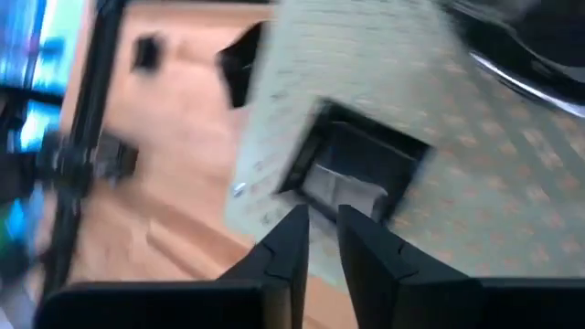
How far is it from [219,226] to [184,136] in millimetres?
156

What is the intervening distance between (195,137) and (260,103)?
287mm

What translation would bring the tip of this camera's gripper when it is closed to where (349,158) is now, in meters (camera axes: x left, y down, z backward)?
(-0.016, -0.022, -0.043)

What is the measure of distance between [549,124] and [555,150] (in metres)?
0.011

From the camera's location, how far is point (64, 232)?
0.605 m

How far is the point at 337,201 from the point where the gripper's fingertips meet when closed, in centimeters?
4.6

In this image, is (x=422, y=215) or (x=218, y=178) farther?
(x=218, y=178)

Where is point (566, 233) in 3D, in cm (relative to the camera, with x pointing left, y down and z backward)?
(-10.8, 2.8, -11.9)

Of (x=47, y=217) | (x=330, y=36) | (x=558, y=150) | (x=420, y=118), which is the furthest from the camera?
(x=47, y=217)

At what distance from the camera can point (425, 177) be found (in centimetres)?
14.6

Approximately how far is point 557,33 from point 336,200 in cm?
11.8

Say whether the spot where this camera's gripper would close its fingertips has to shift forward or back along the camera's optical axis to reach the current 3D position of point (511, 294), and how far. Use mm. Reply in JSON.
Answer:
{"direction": "back", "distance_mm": 74}

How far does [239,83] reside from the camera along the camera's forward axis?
1.280 feet

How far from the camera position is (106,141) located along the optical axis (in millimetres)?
535

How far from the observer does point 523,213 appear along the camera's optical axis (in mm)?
126

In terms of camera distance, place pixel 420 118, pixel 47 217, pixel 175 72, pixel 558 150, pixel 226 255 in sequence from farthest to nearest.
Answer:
1. pixel 47 217
2. pixel 175 72
3. pixel 226 255
4. pixel 420 118
5. pixel 558 150

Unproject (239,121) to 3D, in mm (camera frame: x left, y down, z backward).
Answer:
(82, -61, -412)

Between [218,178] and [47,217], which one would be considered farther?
[47,217]

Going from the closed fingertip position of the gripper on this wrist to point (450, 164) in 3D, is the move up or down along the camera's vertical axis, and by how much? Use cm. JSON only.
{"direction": "up", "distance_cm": 1.9}

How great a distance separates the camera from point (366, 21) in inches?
6.52

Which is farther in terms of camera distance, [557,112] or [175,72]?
[175,72]

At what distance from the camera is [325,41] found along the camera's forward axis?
7.01 inches

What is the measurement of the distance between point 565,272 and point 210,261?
399mm

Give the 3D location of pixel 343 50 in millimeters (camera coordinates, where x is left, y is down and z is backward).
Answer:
(-26, -67, -172)

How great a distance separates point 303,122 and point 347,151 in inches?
1.69

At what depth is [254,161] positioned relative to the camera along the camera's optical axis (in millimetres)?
202

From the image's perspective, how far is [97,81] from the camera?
0.588m
